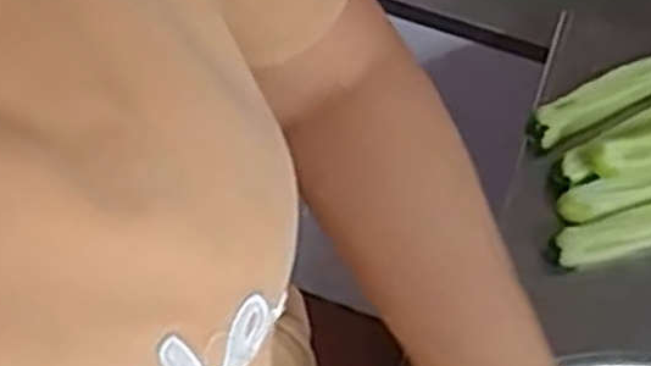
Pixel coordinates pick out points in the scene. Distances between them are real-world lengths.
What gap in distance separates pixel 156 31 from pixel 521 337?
21.0cm

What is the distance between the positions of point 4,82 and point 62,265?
1.69 inches

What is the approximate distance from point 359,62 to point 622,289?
364 millimetres

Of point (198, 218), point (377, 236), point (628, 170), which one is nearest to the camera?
point (198, 218)

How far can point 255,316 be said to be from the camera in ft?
0.876

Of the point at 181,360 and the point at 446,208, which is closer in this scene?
the point at 181,360

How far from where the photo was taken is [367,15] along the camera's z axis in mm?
407

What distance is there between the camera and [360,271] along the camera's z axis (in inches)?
16.11

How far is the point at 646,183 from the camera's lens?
0.686 metres

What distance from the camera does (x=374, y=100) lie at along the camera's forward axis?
1.318 ft

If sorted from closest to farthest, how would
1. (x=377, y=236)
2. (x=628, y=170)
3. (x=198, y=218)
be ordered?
(x=198, y=218)
(x=377, y=236)
(x=628, y=170)

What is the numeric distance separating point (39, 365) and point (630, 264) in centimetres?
54.0

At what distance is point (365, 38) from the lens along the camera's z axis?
404 millimetres

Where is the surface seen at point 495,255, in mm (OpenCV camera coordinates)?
(70, 30, 398)

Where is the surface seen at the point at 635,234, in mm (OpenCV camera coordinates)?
(218, 36, 678)

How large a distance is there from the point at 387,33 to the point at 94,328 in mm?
222

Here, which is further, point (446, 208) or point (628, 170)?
point (628, 170)

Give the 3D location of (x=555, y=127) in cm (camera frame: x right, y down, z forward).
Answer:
(17.1, -4.2, 71.6)

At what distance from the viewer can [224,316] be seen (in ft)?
0.845

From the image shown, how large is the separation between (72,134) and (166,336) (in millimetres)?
60

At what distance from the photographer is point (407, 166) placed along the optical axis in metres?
0.400

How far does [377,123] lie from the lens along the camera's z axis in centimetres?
40.1
